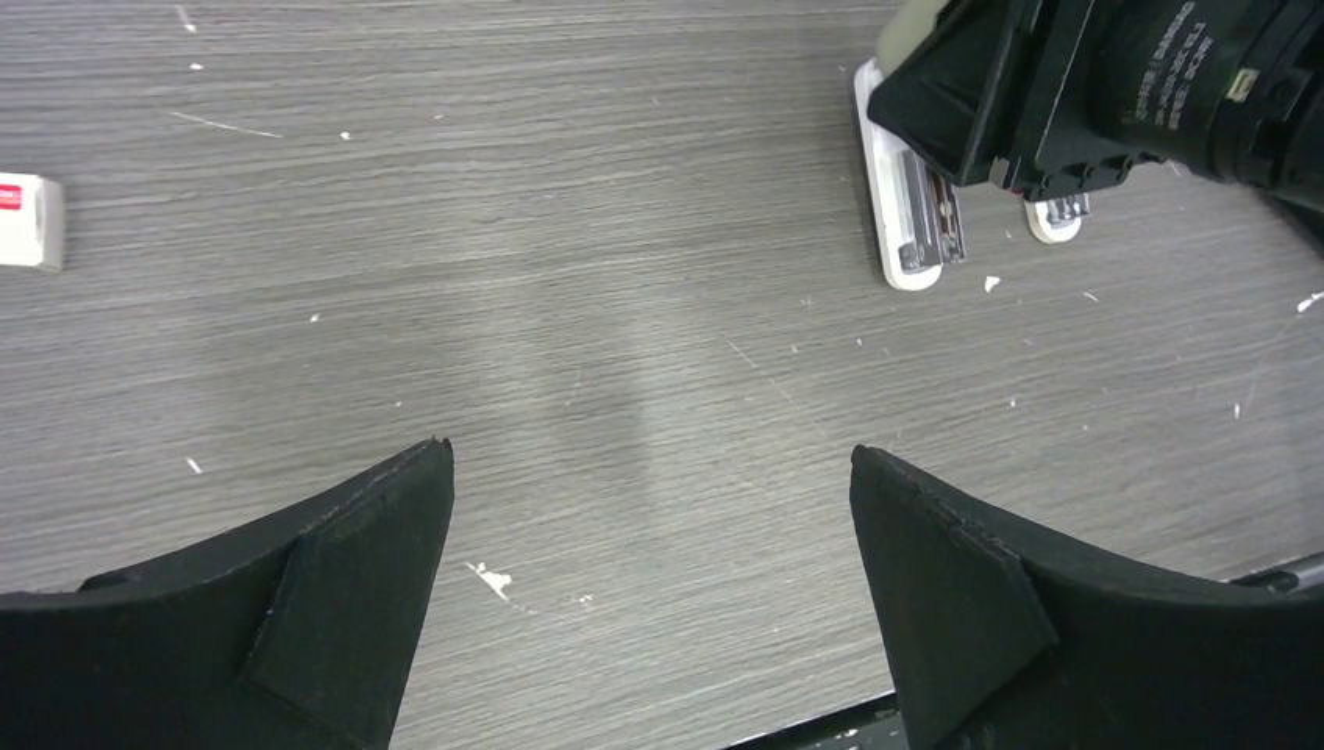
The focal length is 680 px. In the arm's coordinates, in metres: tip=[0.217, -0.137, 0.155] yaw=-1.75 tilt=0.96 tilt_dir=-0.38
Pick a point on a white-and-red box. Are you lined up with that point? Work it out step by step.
White-and-red box: at (30, 194)
Where the gripper would land if lowered vertically: (562, 439)
Gap right in the image ≈ -0.182 m
Gap up in the image ≈ 0.084 m
Image right, in the arm's axes = (cos(yaw), sin(yaw)) = (cos(-1.75), sin(-1.75)) = (-0.178, -0.984)
Image up, in the arm's axes = (-sin(yaw), cos(yaw)) = (0.984, -0.178)
Move = gap right × image right + gap up × image up = -0.182 × (-0.178, -0.984) + 0.084 × (0.984, -0.178) = (0.115, 0.164) m
New position = tip + move = (0.217, -0.137) + (0.115, 0.164) = (0.332, 0.027) m
Length of the move = √(0.115² + 0.164²) = 0.200 m
Lined up (within 0.02 m)? 0.200 ≥ 0.02, so no
